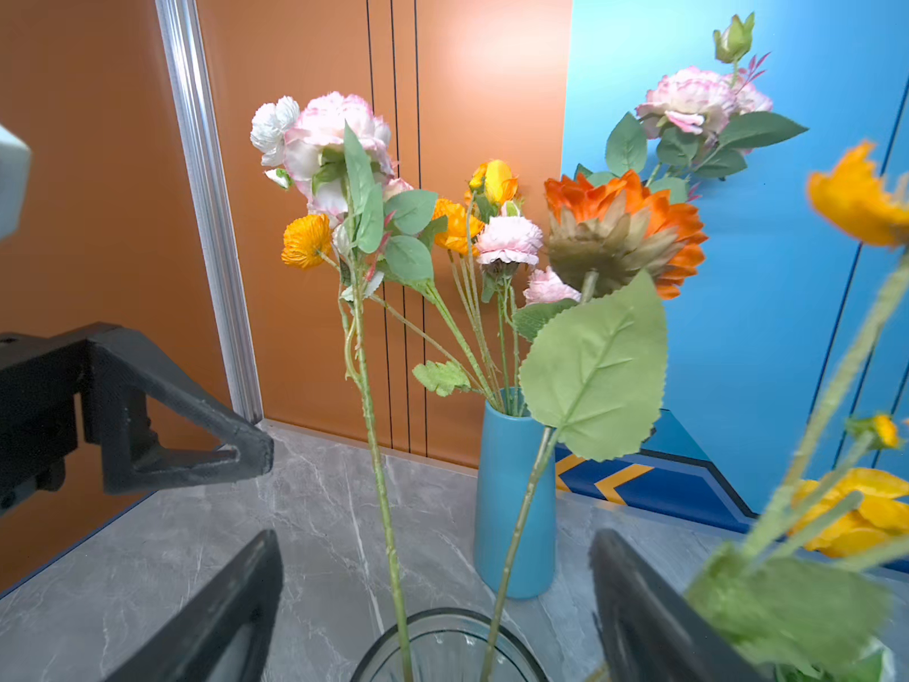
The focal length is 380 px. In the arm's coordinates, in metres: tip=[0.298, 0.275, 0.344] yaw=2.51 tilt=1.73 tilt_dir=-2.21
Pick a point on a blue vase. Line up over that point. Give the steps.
Blue vase: at (511, 434)
Going straight down, the gripper lands: below the picture
Error right in the picture ≈ 0.077 m
Error up in the picture ≈ 0.263 m
Picture right, in the arm's axes = (cos(yaw), sin(yaw)) = (cos(2.51), sin(2.51)) = (-0.807, 0.590)
Picture up, in the arm's axes = (-sin(yaw), cos(yaw)) = (-0.590, -0.807)
Move = error right * picture right + error up * picture up = 0.077 * (-0.807, 0.590) + 0.263 * (-0.590, -0.807) = (-0.217, -0.167) m
New position = tip + move = (0.298, 0.275) + (-0.217, -0.167) = (0.081, 0.108) m
Distance to move = sqrt((-0.217)^2 + (-0.167)^2) = 0.274 m
Lined up to begin with (within 0.02 m)? 0.274 >= 0.02, so no
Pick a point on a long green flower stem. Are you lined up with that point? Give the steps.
Long green flower stem: at (768, 529)
Going straight down, the gripper lands: below the picture
Error right in the picture ≈ 0.096 m
Error up in the picture ≈ 0.012 m
Picture right, in the arm's axes = (cos(yaw), sin(yaw)) = (cos(2.51), sin(2.51)) = (-0.807, 0.590)
Picture up, in the arm's axes = (-sin(yaw), cos(yaw)) = (-0.590, -0.807)
Move = error right * picture right + error up * picture up = 0.096 * (-0.807, 0.590) + 0.012 * (-0.590, -0.807) = (-0.085, 0.047) m
New position = tip + move = (0.298, 0.275) + (-0.085, 0.047) = (0.213, 0.322) m
Distance to move = sqrt((-0.085)^2 + 0.047^2) = 0.097 m
Lined up (within 0.02 m)? 0.097 >= 0.02, so no
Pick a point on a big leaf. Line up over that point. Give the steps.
Big leaf: at (593, 367)
Going straight down, the gripper lands: below the picture
Error right in the picture ≈ 0.086 m
Error up in the picture ≈ 0.111 m
Picture right, in the arm's axes = (cos(yaw), sin(yaw)) = (cos(2.51), sin(2.51)) = (-0.807, 0.590)
Picture up, in the arm's axes = (-sin(yaw), cos(yaw)) = (-0.590, -0.807)
Move = error right * picture right + error up * picture up = 0.086 * (-0.807, 0.590) + 0.111 * (-0.590, -0.807) = (-0.135, -0.039) m
New position = tip + move = (0.298, 0.275) + (-0.135, -0.039) = (0.163, 0.236) m
Distance to move = sqrt((-0.135)^2 + (-0.039)^2) = 0.141 m
Lined up to begin with (within 0.02 m)? 0.141 >= 0.02, so no
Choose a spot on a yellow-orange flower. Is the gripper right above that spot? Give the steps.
Yellow-orange flower: at (885, 219)
Going straight down, the gripper lands: below the picture
Error right in the picture ≈ 0.116 m
Error up in the picture ≈ 0.023 m
Picture right, in the arm's axes = (cos(yaw), sin(yaw)) = (cos(2.51), sin(2.51)) = (-0.807, 0.590)
Picture up, in the arm's axes = (-sin(yaw), cos(yaw)) = (-0.590, -0.807)
Move = error right * picture right + error up * picture up = 0.116 * (-0.807, 0.590) + 0.023 * (-0.590, -0.807) = (-0.107, 0.050) m
New position = tip + move = (0.298, 0.275) + (-0.107, 0.050) = (0.191, 0.325) m
Distance to move = sqrt((-0.107)^2 + 0.050^2) = 0.118 m
Lined up (within 0.02 m)? 0.118 >= 0.02, so no
